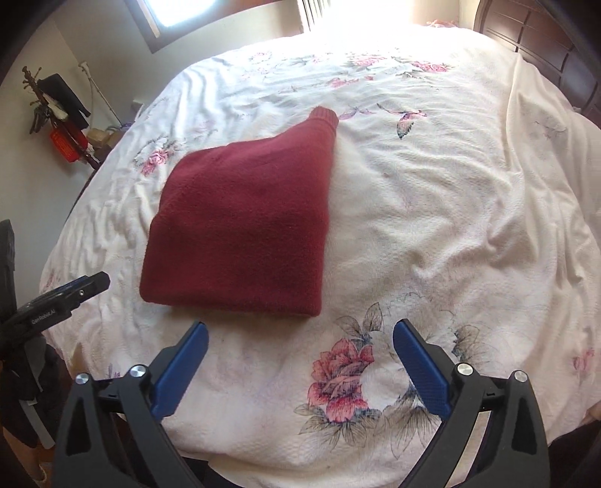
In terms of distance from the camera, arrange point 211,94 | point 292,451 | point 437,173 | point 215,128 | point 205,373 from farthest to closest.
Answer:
point 211,94 → point 215,128 → point 437,173 → point 205,373 → point 292,451

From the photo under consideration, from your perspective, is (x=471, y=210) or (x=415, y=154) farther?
(x=415, y=154)

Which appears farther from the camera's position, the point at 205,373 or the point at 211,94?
the point at 211,94

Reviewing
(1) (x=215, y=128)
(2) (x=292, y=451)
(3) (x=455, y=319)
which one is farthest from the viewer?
(1) (x=215, y=128)

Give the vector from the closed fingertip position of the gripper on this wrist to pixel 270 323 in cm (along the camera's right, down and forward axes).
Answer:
(-3.5, 3.9, 11.7)

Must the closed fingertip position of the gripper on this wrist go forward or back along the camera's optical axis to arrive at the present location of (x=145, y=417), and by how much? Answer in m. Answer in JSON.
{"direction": "back", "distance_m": 0.085}

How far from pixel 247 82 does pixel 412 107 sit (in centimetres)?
61.3

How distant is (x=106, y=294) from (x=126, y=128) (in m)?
2.57

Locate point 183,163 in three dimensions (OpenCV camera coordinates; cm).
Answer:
(-19.3, -15.1, 32.0)

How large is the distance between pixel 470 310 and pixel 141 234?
20.28 inches

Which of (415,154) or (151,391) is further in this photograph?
(415,154)

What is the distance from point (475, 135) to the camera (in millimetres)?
285

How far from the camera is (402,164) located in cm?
28.5

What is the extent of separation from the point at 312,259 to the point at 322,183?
0.09 m

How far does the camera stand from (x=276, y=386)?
0.21 meters

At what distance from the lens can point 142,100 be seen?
1565mm

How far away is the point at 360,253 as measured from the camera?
0.25 meters

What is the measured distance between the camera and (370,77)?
460mm

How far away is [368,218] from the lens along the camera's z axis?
26.4 centimetres

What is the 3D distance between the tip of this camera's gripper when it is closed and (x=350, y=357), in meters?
0.12

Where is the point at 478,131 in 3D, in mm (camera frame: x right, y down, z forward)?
(336, -235, 289)

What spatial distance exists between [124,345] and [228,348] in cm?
19.6

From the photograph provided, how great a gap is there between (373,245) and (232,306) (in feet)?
0.55

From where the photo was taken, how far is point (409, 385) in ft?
0.58

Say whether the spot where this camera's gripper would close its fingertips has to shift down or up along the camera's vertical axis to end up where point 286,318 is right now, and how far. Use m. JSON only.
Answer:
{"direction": "down", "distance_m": 0.033}

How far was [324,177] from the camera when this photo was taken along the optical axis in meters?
0.25

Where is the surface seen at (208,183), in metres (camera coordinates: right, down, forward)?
(-0.123, -0.095, 0.276)
